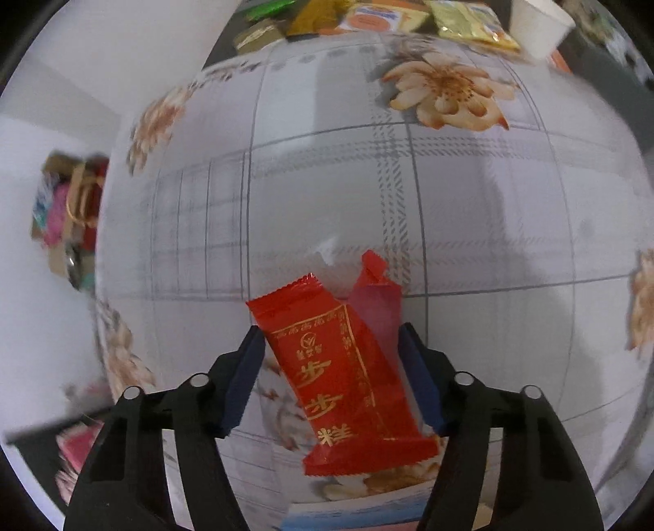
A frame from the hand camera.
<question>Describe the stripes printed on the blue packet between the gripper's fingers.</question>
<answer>The packet is red, with gold lettering.</answer>
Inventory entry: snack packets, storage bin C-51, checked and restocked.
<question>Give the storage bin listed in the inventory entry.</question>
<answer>Bin C-51</answer>
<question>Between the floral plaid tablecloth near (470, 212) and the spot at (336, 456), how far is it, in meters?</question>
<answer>0.130</answer>
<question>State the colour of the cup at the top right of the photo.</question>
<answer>The cup is white.</answer>
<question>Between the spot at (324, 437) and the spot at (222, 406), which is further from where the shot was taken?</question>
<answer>spot at (324, 437)</answer>
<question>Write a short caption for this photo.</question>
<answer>A robot gripper reaches around a small packaged item on a cloth-covered table.</answer>
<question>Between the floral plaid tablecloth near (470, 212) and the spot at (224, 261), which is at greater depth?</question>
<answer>spot at (224, 261)</answer>
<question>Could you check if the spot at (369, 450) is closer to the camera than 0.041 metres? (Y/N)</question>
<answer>N.</answer>
